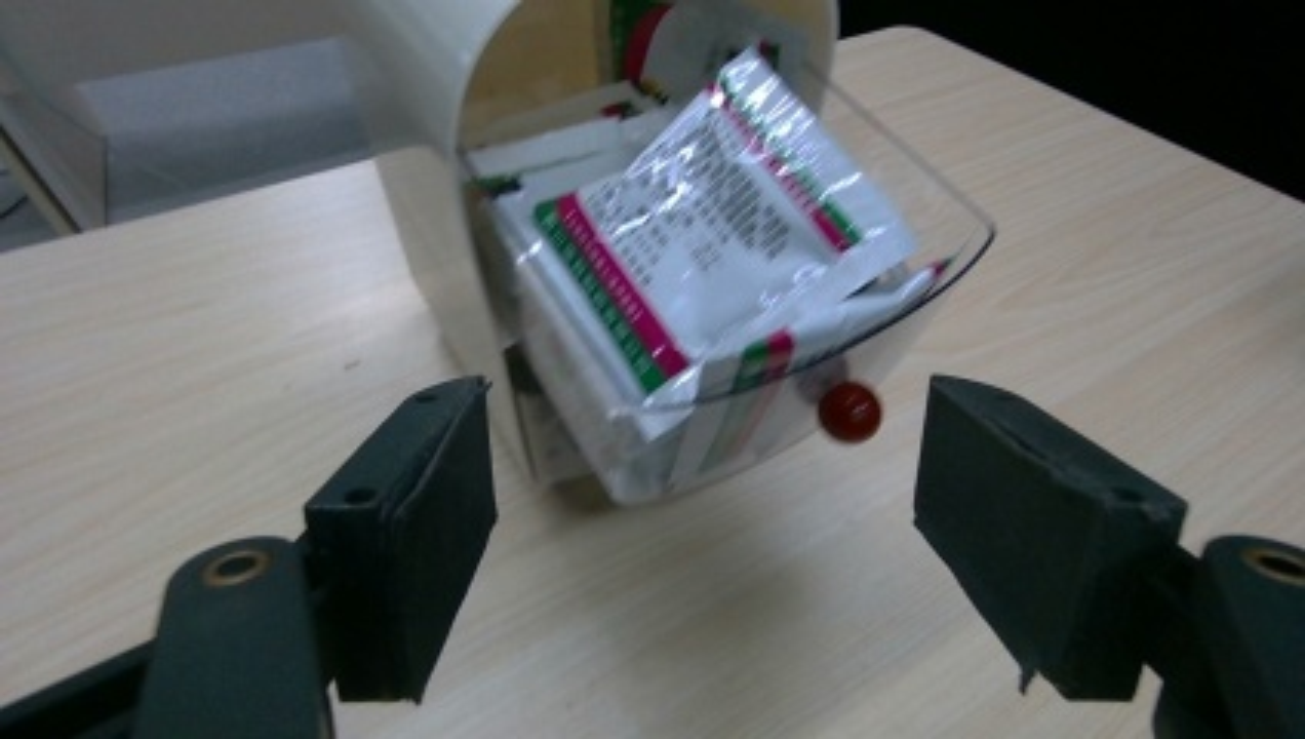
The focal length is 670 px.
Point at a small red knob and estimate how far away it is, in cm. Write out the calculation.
Pixel: (851, 407)
Edge pixels: (830, 391), (873, 435)
Size in the image = sqrt((873 - 830)**2 + (435 - 391)**2) = 62 px
True size ~ 1.6 cm
Distance from the camera = focal length * true size / size in the image = 670 * 1.6 / 62 = 17.3 cm
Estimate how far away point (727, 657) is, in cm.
25.5
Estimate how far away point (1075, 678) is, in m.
0.07
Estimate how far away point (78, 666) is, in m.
0.25
